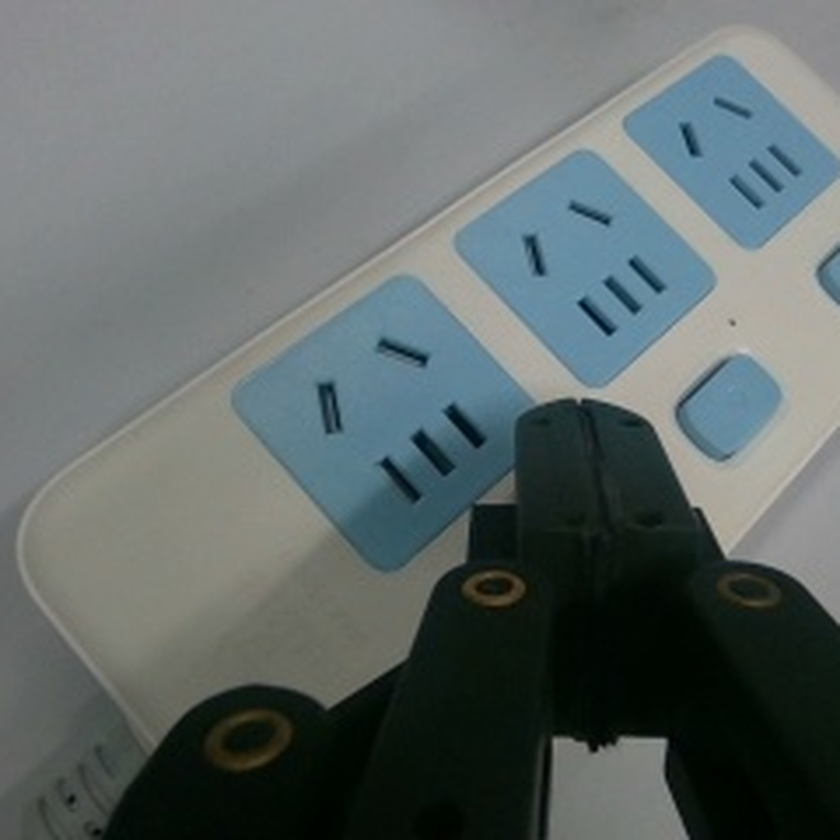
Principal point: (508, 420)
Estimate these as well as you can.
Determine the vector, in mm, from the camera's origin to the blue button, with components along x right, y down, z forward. (36, -3, 122)
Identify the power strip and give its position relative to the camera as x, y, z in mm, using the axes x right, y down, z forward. (2, -8, 117)
